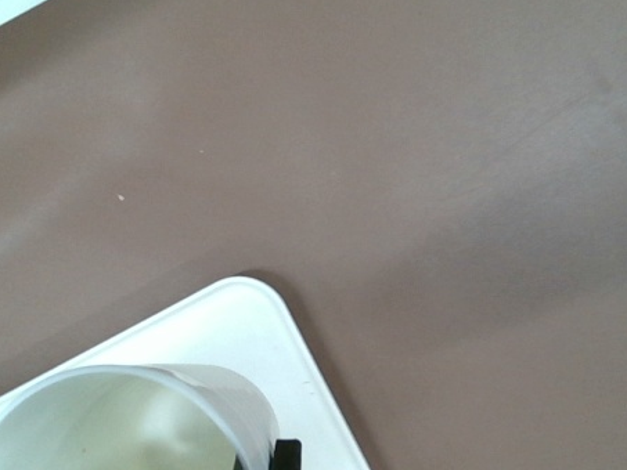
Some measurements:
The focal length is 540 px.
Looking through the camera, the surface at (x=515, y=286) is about 33.1 cm away.
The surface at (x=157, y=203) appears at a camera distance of 36.2 cm.
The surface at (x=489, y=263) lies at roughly 33.3 cm from the camera.
